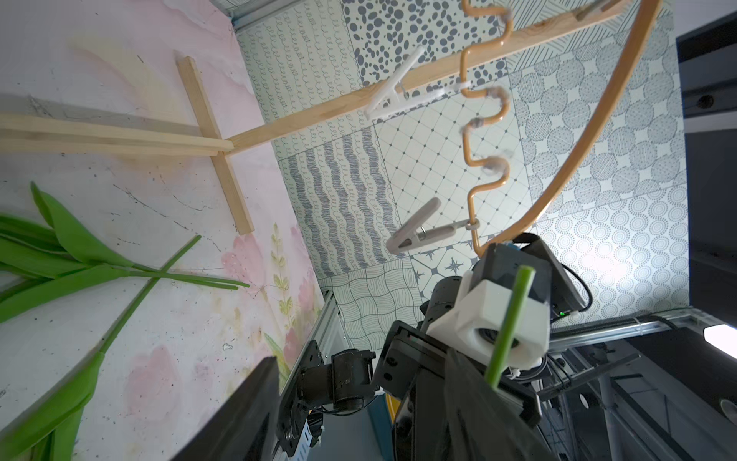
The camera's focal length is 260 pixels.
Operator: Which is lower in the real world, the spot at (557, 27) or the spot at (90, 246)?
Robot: the spot at (90, 246)
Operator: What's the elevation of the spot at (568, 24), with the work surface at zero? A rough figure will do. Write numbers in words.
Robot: twenty-one inches
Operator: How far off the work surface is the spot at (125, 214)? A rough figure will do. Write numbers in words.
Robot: zero inches
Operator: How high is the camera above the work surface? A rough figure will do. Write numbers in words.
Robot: eleven inches
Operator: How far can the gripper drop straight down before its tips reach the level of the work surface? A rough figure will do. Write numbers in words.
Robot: ten inches
